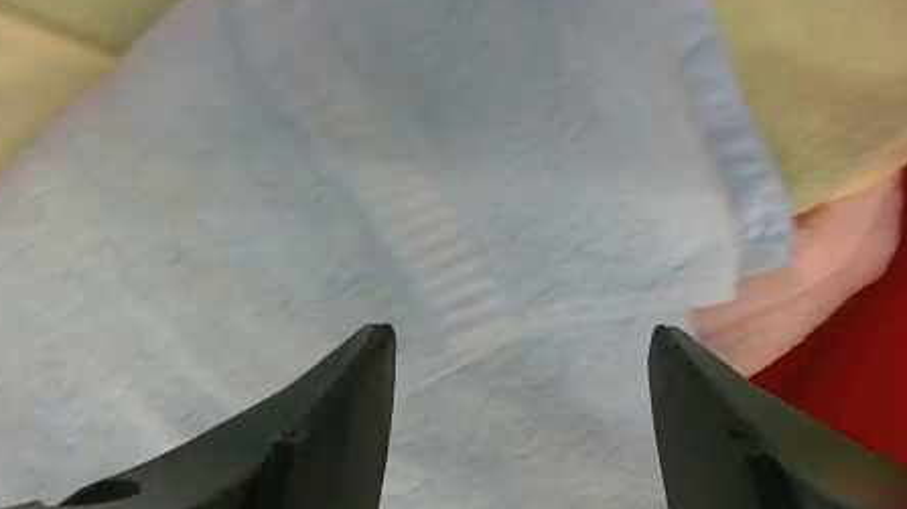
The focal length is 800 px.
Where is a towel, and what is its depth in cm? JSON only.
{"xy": [447, 114], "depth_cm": 17.4}
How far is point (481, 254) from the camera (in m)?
0.20
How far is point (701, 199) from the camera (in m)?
0.19
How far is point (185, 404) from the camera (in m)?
0.21
